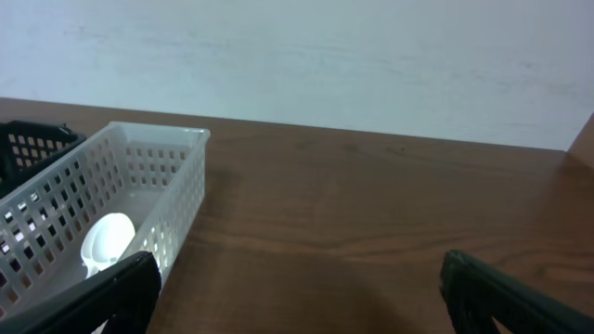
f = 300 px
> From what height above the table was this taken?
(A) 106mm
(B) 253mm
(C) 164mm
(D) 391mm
(B) 253mm
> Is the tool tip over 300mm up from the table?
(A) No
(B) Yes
(A) No
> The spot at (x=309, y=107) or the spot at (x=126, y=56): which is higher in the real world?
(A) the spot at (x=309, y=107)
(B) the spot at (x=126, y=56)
(B) the spot at (x=126, y=56)
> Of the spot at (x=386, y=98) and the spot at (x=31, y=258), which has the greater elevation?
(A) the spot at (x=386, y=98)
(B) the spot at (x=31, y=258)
(A) the spot at (x=386, y=98)
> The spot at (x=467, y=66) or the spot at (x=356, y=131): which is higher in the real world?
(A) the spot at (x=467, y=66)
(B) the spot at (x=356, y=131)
(A) the spot at (x=467, y=66)
